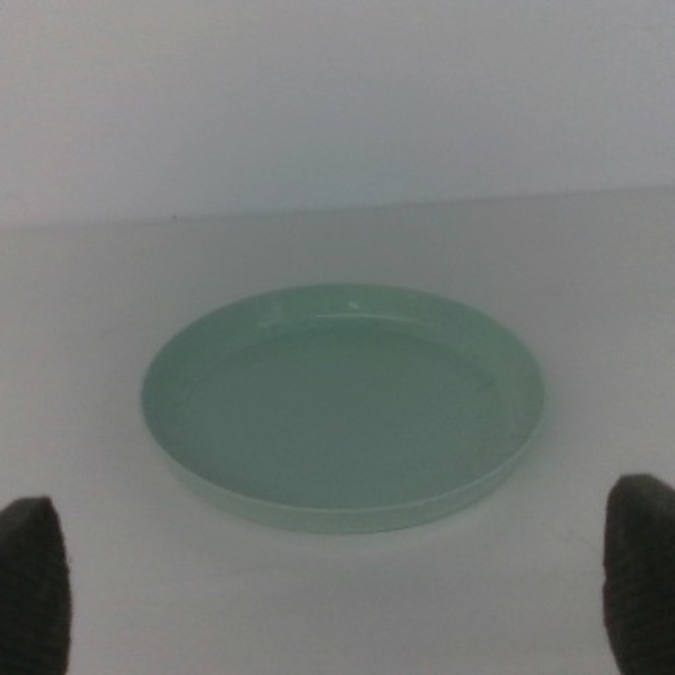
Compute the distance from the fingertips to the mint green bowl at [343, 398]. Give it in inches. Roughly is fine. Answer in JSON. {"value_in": 12}
